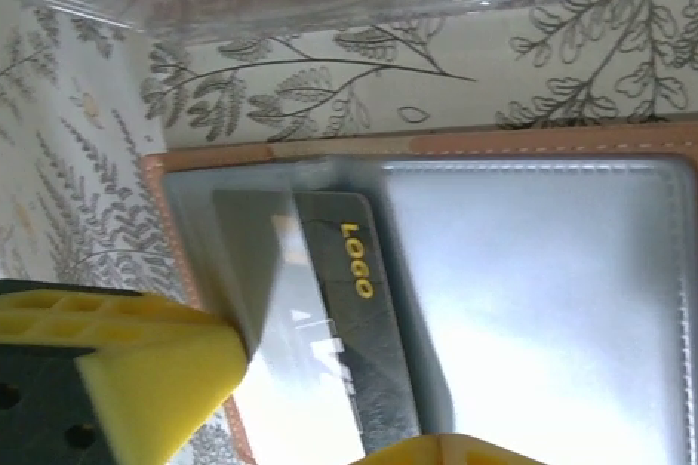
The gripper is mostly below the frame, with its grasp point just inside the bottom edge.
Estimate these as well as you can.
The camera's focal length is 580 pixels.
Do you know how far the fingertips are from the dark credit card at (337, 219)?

The gap is 0.050 m.

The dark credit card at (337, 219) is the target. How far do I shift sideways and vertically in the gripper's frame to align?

The gripper should go 0.020 m to the left and 0.027 m up.

